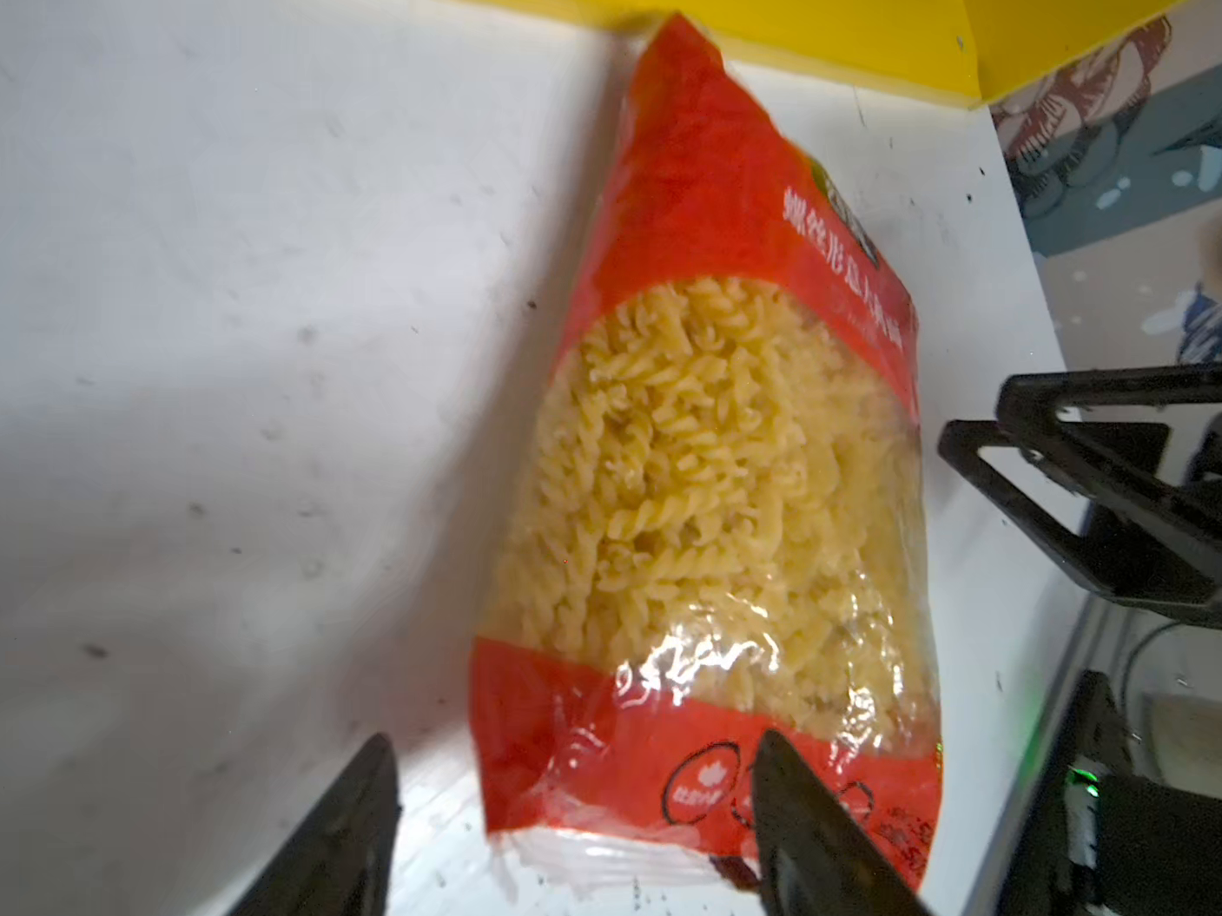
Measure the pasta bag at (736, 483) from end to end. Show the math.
Physical size ≈ 16.8 cm
Edge pixels: (690, 848), (781, 136)
Size in pixels = sqrt((781 - 690)^2 + (848 - 136)^2) = 718 px
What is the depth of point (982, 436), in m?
0.25
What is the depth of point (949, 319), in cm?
34.3
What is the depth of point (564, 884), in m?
0.15
